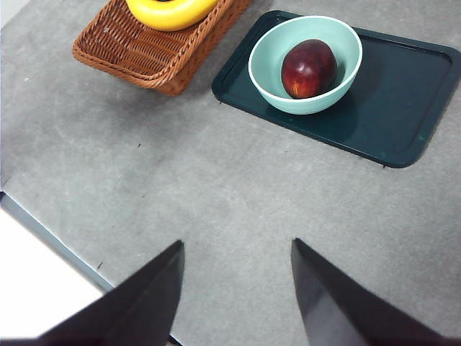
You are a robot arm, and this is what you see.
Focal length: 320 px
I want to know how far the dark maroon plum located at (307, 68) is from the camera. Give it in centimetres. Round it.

Maybe 35 cm.

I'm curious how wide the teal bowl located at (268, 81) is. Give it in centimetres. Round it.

I'd say 12 cm.

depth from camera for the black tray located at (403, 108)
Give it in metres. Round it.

About 0.36 m from the camera.

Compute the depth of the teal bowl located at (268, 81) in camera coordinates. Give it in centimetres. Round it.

That's 39 cm.

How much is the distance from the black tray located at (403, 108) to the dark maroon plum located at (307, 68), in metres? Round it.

Best guess: 0.11 m.

